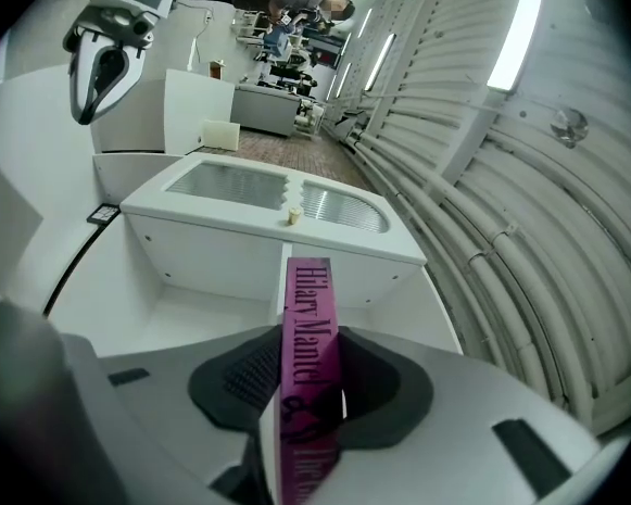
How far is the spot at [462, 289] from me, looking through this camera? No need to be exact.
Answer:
69 cm, roughly.
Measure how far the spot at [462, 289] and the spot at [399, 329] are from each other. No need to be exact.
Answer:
The distance is about 66 cm.
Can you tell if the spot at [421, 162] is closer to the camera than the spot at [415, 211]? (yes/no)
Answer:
No
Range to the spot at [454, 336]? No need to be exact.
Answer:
It's about 24 cm away.
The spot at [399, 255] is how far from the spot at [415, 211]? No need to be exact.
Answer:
They're about 102 cm apart.
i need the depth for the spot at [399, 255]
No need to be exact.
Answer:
It's about 32 cm away.
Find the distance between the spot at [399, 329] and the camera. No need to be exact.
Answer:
I'd say 36 cm.
